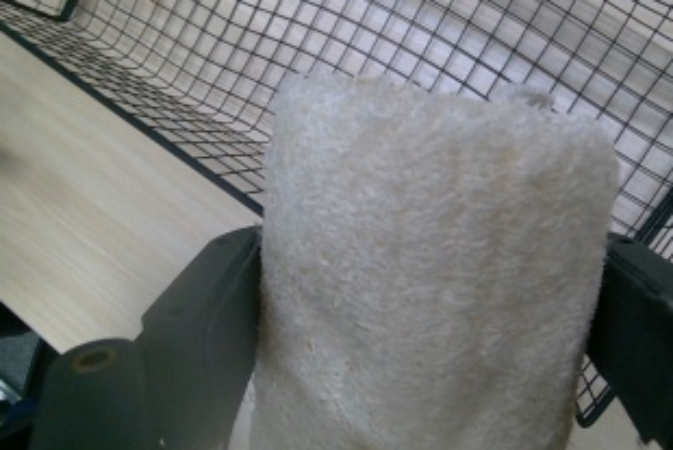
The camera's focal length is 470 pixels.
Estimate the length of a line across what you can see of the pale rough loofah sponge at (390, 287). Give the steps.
Real size ≈ 5.5 cm
Edge pixels: (262, 280), (596, 299)
Apparent size = √((596 - 262)² + (299 - 280)²) = 335 px
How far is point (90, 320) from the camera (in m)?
0.32
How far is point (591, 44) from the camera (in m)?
0.22
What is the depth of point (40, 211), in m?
0.33
